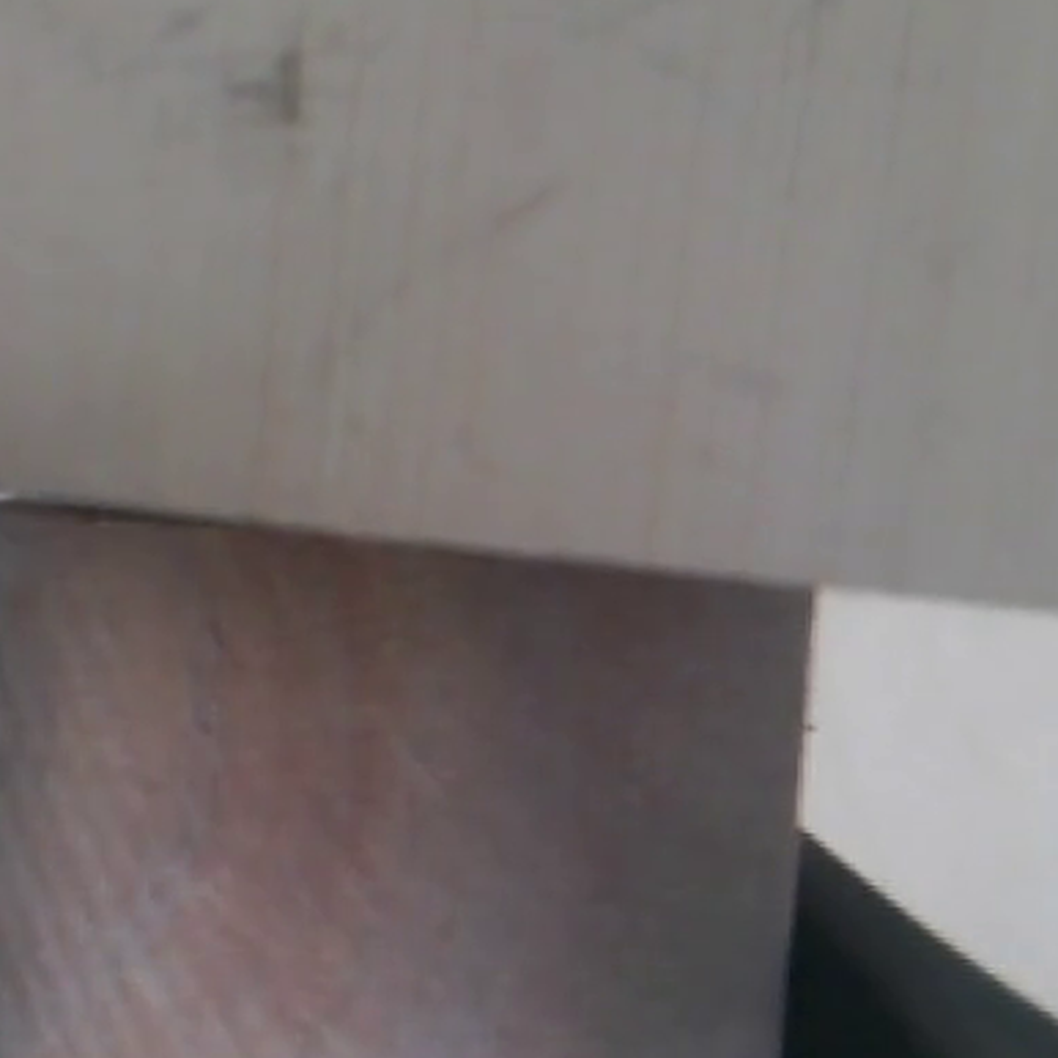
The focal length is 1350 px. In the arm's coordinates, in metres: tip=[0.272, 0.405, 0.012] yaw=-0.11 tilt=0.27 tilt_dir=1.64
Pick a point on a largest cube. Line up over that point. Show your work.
Largest cube: at (502, 215)
Spot straight below the gripper: (327, 871)
Offset right in the picture ~ 0.009 m
Offset up in the picture ~ 0.051 m
Picture right, in the arm's axes = (cos(yaw), sin(yaw)) = (cos(-0.11), sin(-0.11)) = (0.994, -0.110)
Picture up, in the arm's axes = (-sin(yaw), cos(yaw)) = (0.110, 0.994)
Move = offset right * picture right + offset up * picture up = 0.009 * (0.994, -0.110) + 0.051 * (0.110, 0.994) = (0.015, 0.050) m
Target = tip + move = (0.272, 0.405) + (0.015, 0.050) = (0.287, 0.455) m
Distance to move = sqrt(0.015**2 + 0.050**2) = 0.052 m
Lined up to begin with (within 0.02 m)? 0.052 >= 0.02, so no
